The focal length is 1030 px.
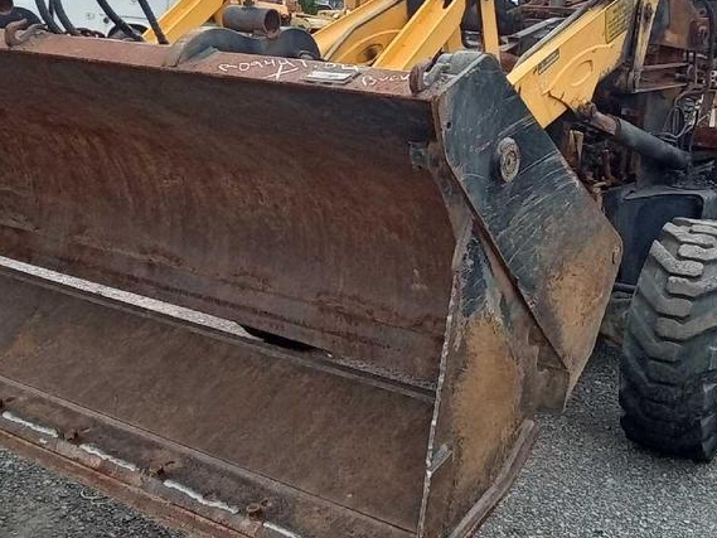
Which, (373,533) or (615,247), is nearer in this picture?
(373,533)

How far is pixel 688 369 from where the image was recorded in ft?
11.3

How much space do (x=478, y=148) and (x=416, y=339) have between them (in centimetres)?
83

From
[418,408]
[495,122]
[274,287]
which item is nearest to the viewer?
[495,122]

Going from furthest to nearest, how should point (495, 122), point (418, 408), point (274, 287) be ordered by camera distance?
point (274, 287)
point (418, 408)
point (495, 122)

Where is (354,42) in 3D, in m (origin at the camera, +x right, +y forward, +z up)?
(-0.01, 3.78, 0.84)

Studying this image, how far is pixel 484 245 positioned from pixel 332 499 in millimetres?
727

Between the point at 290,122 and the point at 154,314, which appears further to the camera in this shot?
the point at 154,314

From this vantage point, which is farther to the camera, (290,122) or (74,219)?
(74,219)

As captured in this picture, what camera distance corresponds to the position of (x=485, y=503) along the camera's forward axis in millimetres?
2429

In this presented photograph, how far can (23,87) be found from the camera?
10.3 ft

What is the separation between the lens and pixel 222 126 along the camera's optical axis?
9.23 feet

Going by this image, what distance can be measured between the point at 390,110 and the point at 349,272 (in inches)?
36.2

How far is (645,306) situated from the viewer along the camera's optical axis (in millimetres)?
3507

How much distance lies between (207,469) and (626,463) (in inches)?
69.3

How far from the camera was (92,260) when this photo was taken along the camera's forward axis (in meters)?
3.63

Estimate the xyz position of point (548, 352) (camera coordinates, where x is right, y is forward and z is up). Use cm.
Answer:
(49, 267, -21)

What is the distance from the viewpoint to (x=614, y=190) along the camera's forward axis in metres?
4.50

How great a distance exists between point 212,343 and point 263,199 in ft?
1.56

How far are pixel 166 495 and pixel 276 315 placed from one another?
84cm

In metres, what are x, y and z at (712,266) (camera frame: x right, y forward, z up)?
(1.23, 3.55, 0.01)

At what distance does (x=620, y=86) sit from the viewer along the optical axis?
424 cm

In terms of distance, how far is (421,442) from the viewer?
8.71 ft
